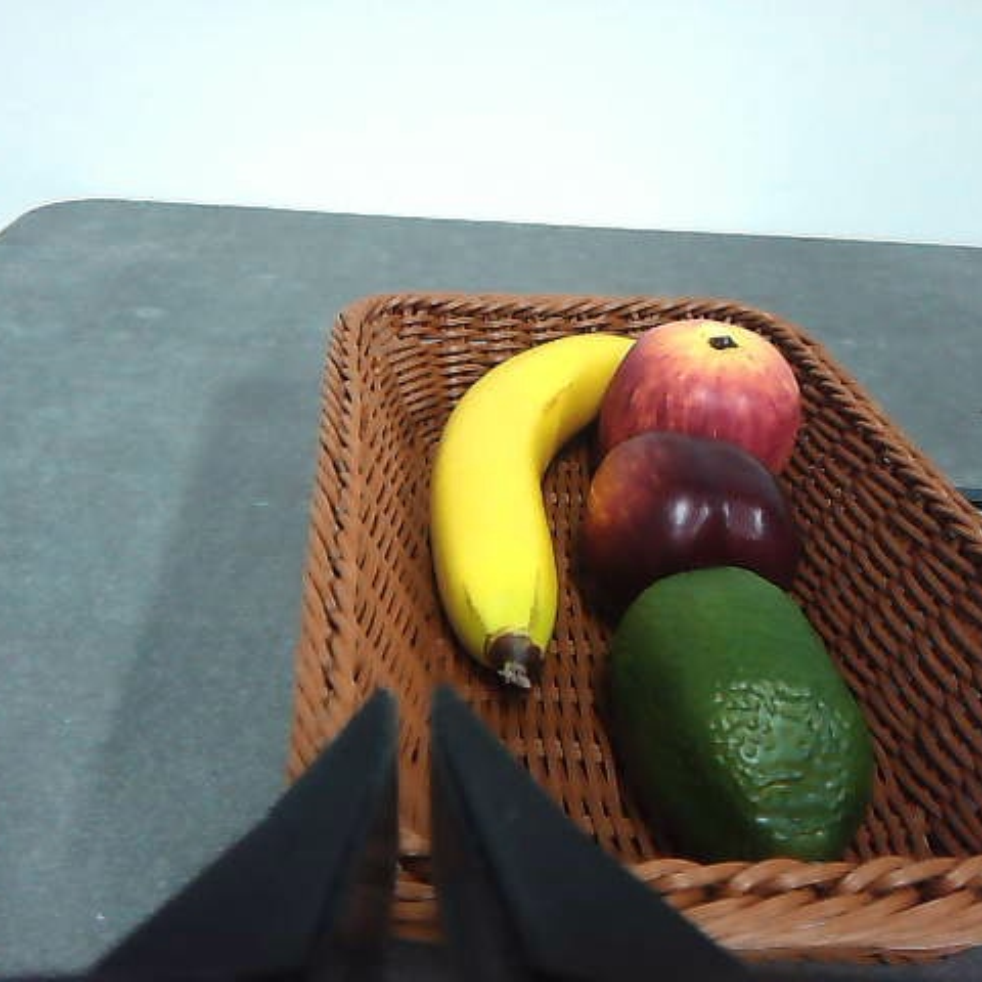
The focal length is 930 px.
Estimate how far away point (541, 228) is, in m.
0.700
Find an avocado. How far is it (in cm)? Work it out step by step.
Position in the image: (741, 717)
Edges: (608, 715), (862, 711)
Span in the image = √((862 − 608)² + (715 − 711)²) = 254 px
Real span ≈ 6.2 cm
Distance from the camera = focal length × real span / span in the image = 930 × 6.2 / 254 = 22.7 cm
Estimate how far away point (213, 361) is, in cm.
47.2
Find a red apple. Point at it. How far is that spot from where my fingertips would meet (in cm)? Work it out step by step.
Where the fingertips would meet: pixel (422, 714), depth ≈ 12.3 cm
Red apple: pixel (700, 387), depth ≈ 31.6 cm
Ahead = object depth − fingertip depth = 31.6 − 12.3 = 19.3 cm
Right of the fingertips ≈ 9.6 cm
Down from the fingertips ≈ -6.5 cm
Distance = √(ahead² + right² + down²) = √(19.3² + 9.6² + (-6.5)²) = 22.5 cm
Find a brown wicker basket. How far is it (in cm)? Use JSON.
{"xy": [361, 532], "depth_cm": 24.9}
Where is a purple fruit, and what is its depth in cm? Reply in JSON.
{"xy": [686, 514], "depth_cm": 27.0}
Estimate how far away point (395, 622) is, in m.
0.254
